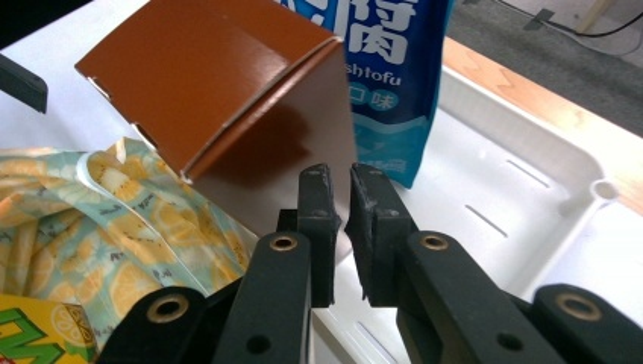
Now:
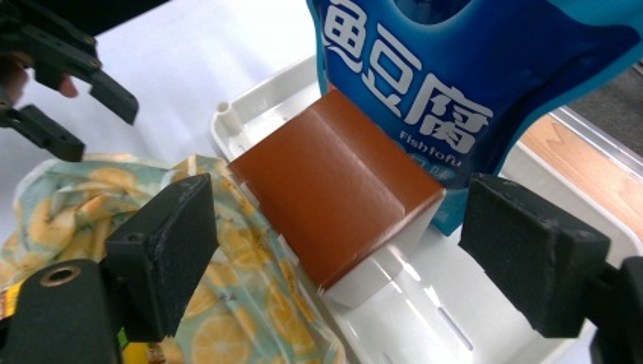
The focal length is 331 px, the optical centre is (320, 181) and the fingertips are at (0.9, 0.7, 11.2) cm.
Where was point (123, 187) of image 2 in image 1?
[37, 179]
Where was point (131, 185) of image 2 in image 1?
[42, 173]
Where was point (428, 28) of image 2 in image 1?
out of view
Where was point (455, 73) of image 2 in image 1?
out of view
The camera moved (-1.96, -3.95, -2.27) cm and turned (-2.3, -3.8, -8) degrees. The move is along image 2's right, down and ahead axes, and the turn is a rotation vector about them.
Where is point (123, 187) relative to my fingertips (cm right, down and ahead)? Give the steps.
Same point in image 1: (37, 179)
Lens distortion: small
Without the rotation = (37, 179) rotated by (2.3, 3.8, 8) degrees = (76, 130)
Shift in y = 130 − 187 = -57 px
Pixels from centre = 130 − 181 = -51 px
Depth = (focal length × move down − pixels from centre × move ahead) ÷ shift = (331 × (-3.95) − (-51) × (-2.27)) ÷ (-57) = (-1307.45 − 115.77) ÷ (-57) = -1423.22 ÷ (-57) = 25.0 cm
Right of the camera ≈ -15.0 cm
Down from the camera ≈ 0.4 cm
Offset = (right, down, depth) − fingertips = (-15.0, 0.4, 25.0) − (0.9, 0.7, 11.2) = (-15.9, -0.3, 13.8) cm
Between the fingers? no
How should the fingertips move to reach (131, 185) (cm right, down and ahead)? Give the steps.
Same point in image 1: (42, 173)
Lens distortion: small
Without the rotation = (42, 173) rotated by (2.3, 3.8, 8) degrees = (81, 125)
Shift in y = 125 − 185 = -60 px
Pixels from centre = 125 − 181 = -56 px
Depth = (focal length × move down − pixels from centre × move ahead) ÷ shift = (331 × (-3.95) − (-56) × (-2.27)) ÷ (-60) = (-1307.45 − 127.12) ÷ (-60) = -1434.57 ÷ (-60) = 23.9 cm
Right of the camera ≈ -13.8 cm
Down from the camera ≈ 0.3 cm
Offset = (right, down, depth) − fingertips = (-13.8, 0.3, 23.9) − (0.9, 0.7, 11.2) = (-14.7, -0.4, 12.7) cm
Between the fingers? no
